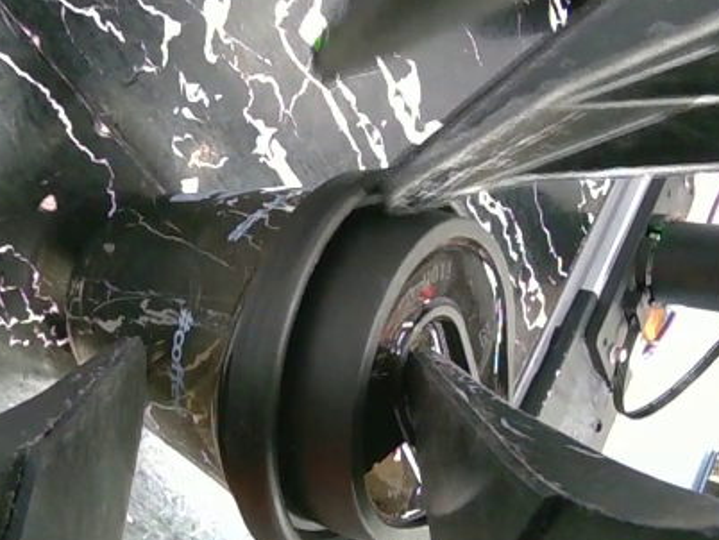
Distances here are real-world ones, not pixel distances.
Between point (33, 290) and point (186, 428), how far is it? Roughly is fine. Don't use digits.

Seven centimetres

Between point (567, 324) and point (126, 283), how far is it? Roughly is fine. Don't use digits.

Thirty-eight centimetres

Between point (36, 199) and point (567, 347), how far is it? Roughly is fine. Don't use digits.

Thirty-seven centimetres

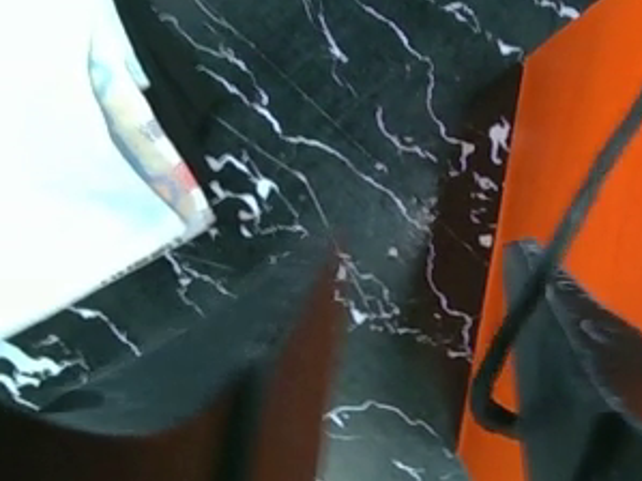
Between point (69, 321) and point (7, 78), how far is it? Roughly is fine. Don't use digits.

Twelve centimetres

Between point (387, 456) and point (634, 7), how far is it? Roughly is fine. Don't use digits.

Twenty-seven centimetres

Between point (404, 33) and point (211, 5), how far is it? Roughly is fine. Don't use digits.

Ten centimetres

